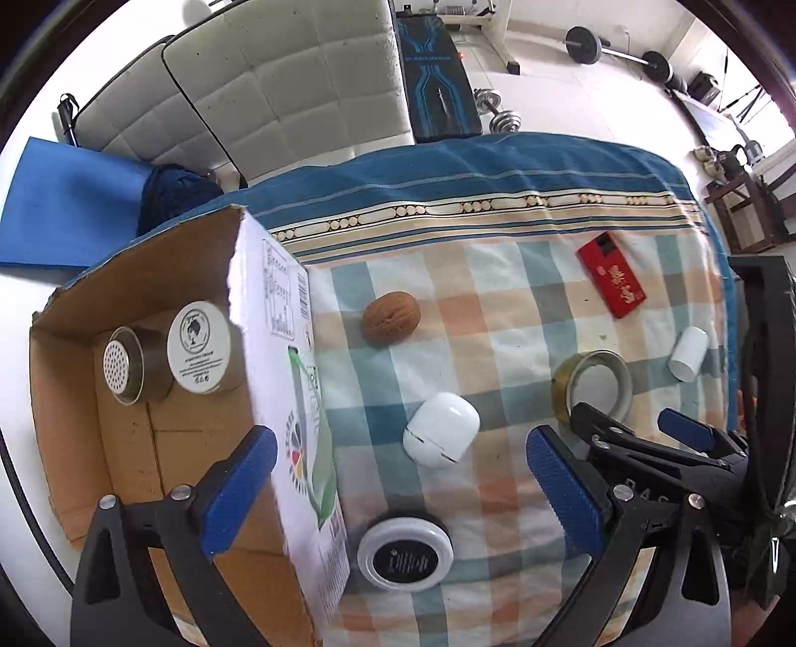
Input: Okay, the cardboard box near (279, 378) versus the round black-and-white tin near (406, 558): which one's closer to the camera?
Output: The cardboard box
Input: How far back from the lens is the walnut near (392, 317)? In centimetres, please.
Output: 20.2 cm
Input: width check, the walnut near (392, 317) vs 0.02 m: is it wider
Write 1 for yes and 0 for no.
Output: 1
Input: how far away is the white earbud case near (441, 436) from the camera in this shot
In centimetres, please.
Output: 19.8 cm
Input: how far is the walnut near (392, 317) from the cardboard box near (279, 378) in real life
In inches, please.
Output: 3.4 in
